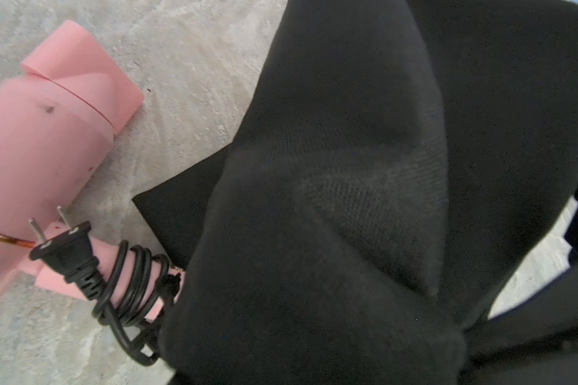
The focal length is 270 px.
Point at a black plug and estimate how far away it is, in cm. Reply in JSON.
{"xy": [65, 253], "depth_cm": 14.9}
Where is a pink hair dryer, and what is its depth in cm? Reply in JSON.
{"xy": [14, 164], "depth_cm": 14.6}
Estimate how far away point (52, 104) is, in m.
0.159
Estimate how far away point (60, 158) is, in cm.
16.1
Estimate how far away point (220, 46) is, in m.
0.279
